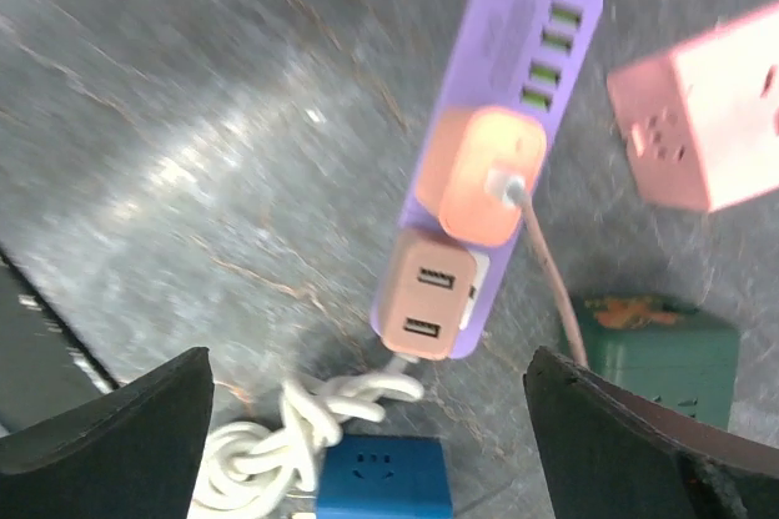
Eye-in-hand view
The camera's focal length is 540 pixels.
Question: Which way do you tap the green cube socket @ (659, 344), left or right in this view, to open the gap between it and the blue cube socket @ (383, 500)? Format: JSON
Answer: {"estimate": "right"}

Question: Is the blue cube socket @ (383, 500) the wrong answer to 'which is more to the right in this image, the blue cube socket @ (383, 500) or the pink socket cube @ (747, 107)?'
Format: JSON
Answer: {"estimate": "yes"}

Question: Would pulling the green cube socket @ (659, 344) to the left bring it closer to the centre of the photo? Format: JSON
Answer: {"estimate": "yes"}

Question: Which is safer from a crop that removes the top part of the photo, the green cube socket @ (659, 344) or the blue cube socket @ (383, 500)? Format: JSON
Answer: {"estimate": "the blue cube socket"}

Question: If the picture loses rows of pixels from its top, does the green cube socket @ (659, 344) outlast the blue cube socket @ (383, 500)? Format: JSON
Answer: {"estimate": "no"}

